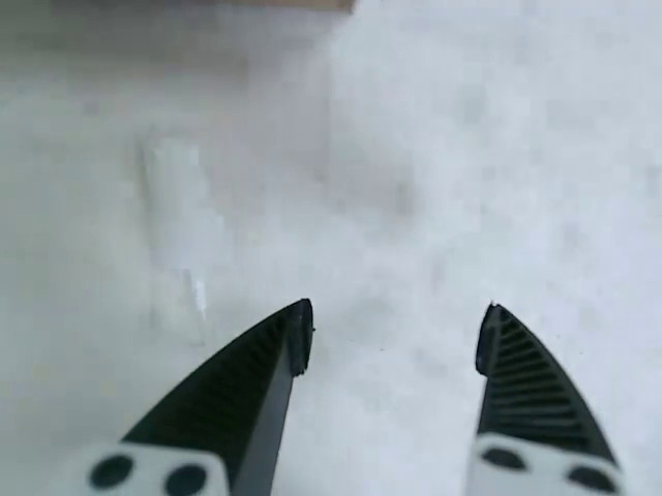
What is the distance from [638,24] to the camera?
0.130m

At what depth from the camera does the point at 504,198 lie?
0.488 ft

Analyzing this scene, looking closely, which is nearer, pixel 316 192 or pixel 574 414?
pixel 574 414

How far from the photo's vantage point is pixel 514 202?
149mm

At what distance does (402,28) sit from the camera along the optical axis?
0.435ft

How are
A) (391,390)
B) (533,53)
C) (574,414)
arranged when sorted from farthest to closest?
(391,390), (533,53), (574,414)

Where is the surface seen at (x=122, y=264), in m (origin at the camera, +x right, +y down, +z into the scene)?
(-0.075, 0.005, 0.161)

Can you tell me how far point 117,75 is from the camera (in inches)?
5.49

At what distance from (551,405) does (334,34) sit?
0.110 m

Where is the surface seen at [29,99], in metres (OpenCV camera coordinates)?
(-0.095, -0.045, 0.142)

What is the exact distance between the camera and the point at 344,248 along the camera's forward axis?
6.17 inches

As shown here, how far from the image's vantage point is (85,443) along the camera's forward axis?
0.190 metres

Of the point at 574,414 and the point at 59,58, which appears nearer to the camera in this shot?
the point at 574,414

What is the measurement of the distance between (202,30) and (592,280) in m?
0.147

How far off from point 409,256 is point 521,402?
7.3 cm

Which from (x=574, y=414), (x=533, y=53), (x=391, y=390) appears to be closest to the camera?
(x=574, y=414)

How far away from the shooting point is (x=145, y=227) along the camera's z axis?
0.512ft

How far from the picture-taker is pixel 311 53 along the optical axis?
0.136m

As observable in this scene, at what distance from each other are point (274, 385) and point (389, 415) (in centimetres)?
9.2

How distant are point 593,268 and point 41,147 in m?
0.183

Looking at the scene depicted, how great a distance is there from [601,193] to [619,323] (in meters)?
0.049

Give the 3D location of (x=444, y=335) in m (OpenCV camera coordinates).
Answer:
(0.037, 0.031, 0.167)
